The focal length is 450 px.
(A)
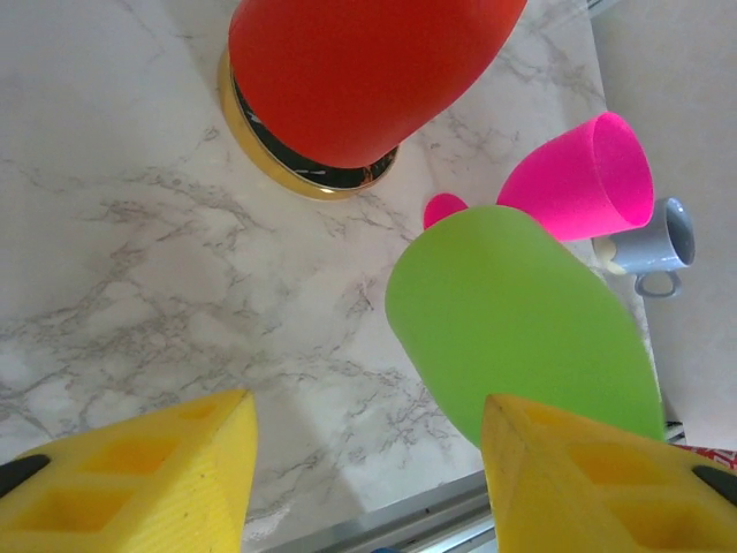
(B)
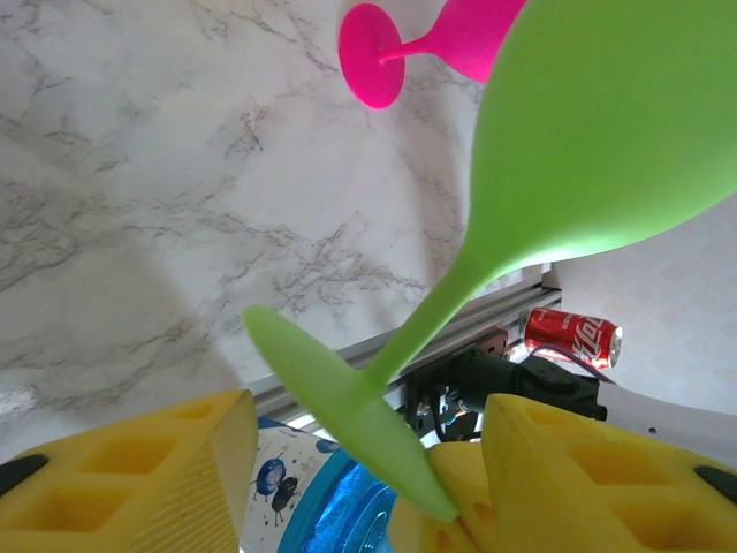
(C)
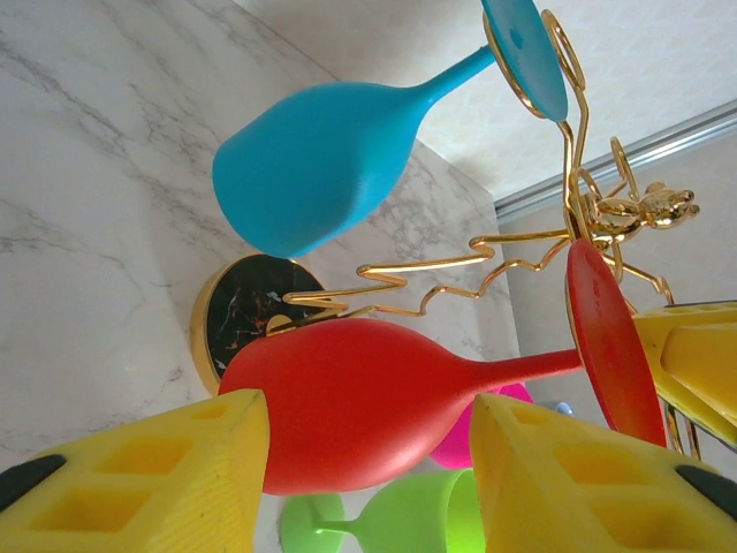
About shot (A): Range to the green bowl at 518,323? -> The green bowl at 518,323 sits about 5.7 inches away.
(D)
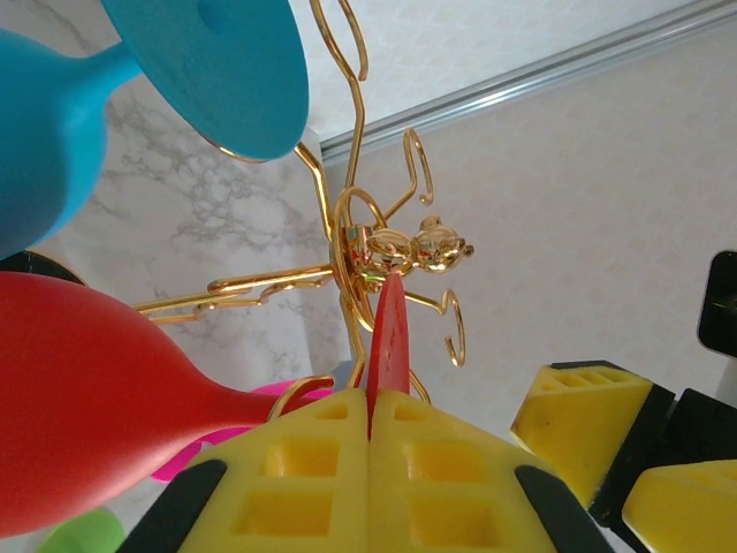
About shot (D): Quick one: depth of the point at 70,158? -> I'd estimate 5.7 inches.
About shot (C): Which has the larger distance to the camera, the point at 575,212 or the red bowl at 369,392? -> The point at 575,212 is further away.
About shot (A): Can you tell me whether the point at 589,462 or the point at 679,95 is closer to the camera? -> The point at 589,462 sits closer.
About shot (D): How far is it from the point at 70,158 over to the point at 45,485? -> 3.8 inches
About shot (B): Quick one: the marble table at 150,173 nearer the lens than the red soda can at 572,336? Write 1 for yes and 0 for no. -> 1
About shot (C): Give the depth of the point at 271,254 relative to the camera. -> The point at 271,254 sits about 10.5 inches away.
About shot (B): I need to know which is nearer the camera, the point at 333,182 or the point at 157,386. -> Pretty sure it's the point at 157,386.
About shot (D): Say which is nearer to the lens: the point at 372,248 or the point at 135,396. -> The point at 135,396 is the nearer one.
